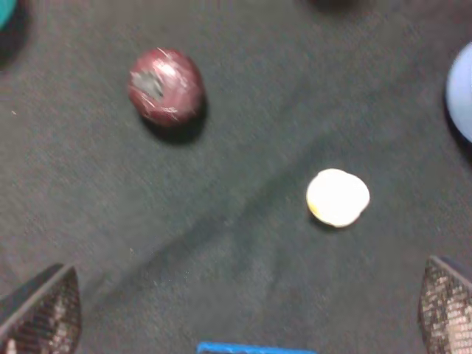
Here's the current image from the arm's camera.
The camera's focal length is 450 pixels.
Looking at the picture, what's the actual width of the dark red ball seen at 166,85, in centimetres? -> approximately 5.8 cm
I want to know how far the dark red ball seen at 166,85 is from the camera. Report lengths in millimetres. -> approximately 337 mm
